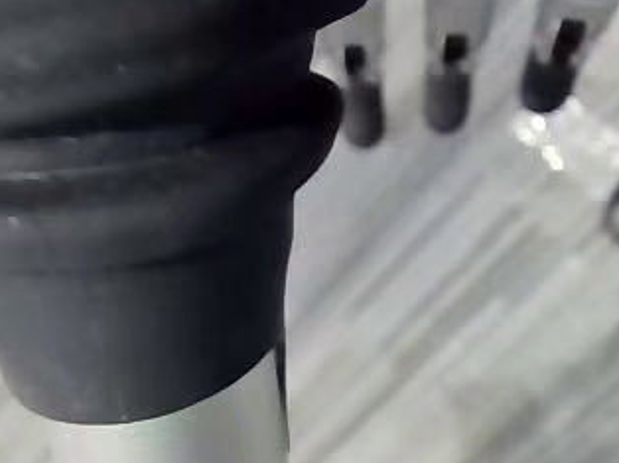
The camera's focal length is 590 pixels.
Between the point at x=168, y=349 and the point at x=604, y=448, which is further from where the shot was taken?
The point at x=604, y=448
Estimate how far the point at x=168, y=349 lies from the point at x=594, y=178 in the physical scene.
Approximately 58.4 centimeters
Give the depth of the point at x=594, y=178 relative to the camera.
Approximately 56.7 centimeters
